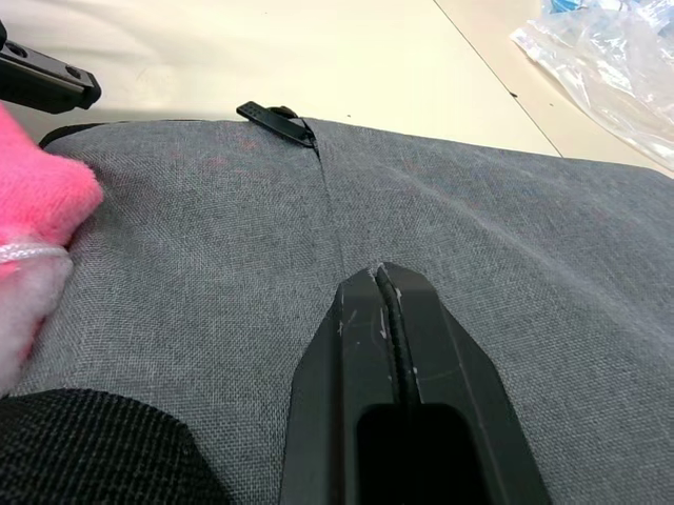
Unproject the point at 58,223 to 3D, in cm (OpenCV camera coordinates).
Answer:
(-6.2, -0.6, 9.1)

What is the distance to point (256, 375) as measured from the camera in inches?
3.30

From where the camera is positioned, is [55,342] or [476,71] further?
[476,71]

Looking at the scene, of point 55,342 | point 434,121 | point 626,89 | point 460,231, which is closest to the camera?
point 55,342

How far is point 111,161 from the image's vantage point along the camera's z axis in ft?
0.385

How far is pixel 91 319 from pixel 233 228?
0.041 metres

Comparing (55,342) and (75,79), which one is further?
(75,79)

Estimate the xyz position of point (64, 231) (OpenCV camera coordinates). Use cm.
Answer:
(-6.2, -0.4, 9.3)

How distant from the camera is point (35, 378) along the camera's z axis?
76mm

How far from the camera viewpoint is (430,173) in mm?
138

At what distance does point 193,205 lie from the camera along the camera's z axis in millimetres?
115

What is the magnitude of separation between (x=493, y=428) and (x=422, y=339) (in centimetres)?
1.6

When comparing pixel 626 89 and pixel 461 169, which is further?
pixel 626 89

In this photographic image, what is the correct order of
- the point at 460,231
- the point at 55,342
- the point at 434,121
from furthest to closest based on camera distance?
the point at 434,121 → the point at 460,231 → the point at 55,342

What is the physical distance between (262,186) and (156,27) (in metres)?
0.178

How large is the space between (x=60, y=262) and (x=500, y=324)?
0.099m

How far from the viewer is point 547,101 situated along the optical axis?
30.7 cm

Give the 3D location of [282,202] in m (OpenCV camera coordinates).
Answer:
(-0.016, -0.014, 0.122)

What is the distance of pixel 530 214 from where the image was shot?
13.3 centimetres

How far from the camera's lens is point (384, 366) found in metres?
0.062

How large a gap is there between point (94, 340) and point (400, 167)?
9.9 cm

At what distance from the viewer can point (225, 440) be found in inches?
2.93

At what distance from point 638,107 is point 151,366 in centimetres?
37.9
